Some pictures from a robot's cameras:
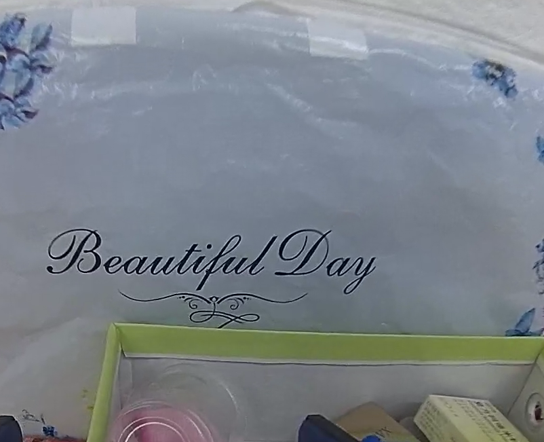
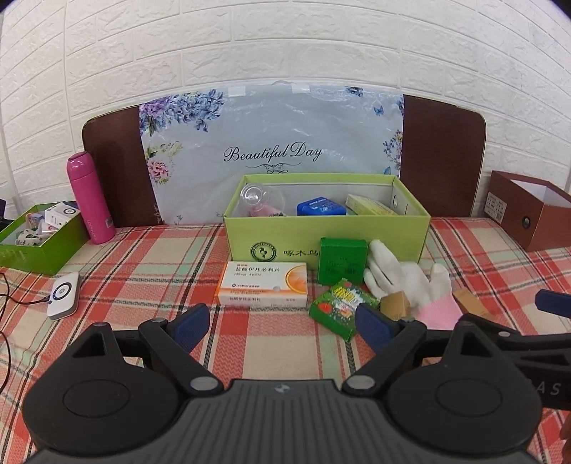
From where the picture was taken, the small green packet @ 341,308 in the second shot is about 11.3 inches away.
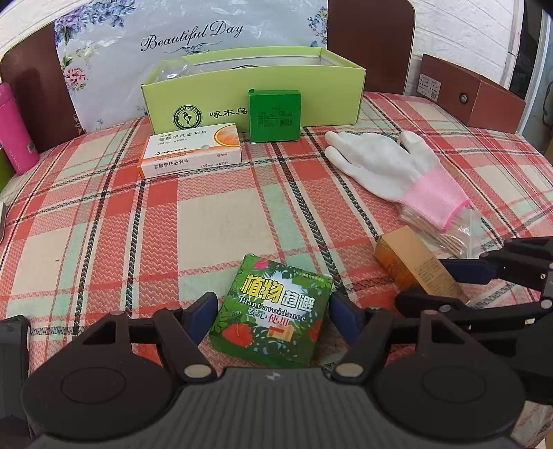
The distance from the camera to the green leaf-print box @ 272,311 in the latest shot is 5.6 inches.
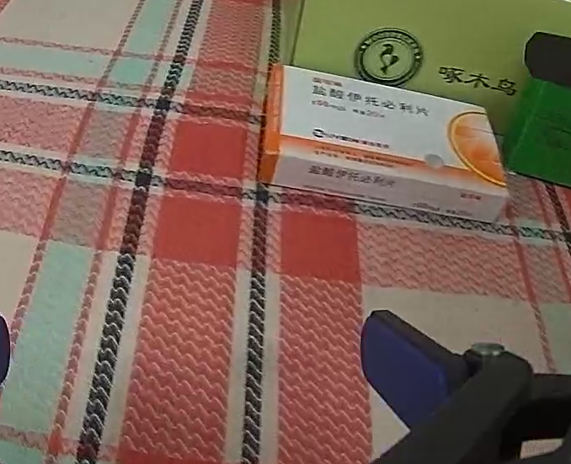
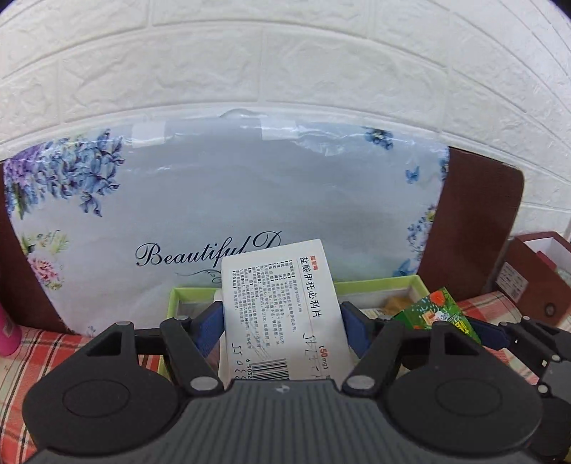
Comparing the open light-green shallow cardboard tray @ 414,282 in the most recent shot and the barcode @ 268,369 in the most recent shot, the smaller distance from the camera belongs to the barcode.
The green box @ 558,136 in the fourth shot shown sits 11.6 inches from the camera.
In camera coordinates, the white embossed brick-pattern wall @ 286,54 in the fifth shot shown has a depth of 7.2 inches.
